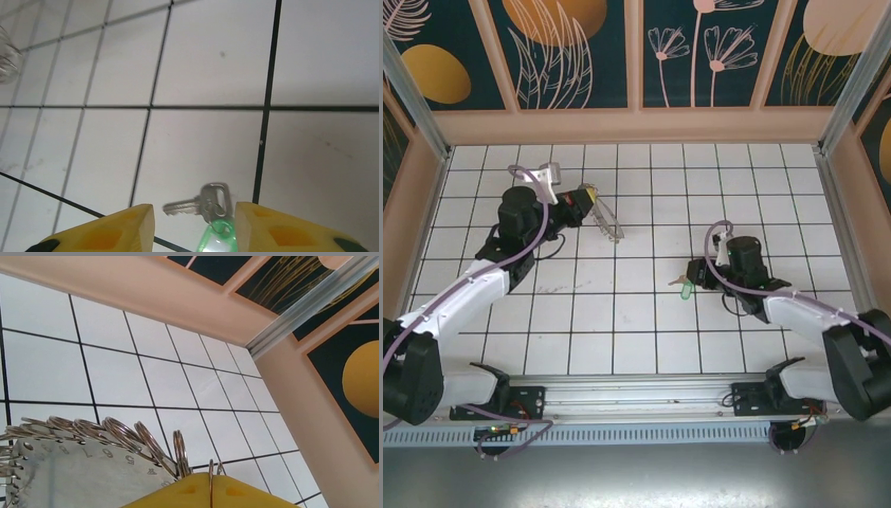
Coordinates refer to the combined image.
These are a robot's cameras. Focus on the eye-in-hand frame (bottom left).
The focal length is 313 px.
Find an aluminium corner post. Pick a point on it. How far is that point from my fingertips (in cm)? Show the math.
Where the fingertips would meet: pixel (209, 491), depth: about 9.4 cm
Aluminium corner post: pixel (332, 280), depth: about 76.8 cm
Forward = object depth - fingertip depth = 76.8 - 9.4 = 67.4 cm
Right of the fingertips: about 31.6 cm
Down from the fingertips: about -27.4 cm
Distance = sqrt(forward^2 + right^2 + down^2) = sqrt(67.4^2 + 31.6^2 + (-27.4)^2) = 79.3 cm
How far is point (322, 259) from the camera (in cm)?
70.2
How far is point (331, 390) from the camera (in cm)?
77.2
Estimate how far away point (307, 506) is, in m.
0.609
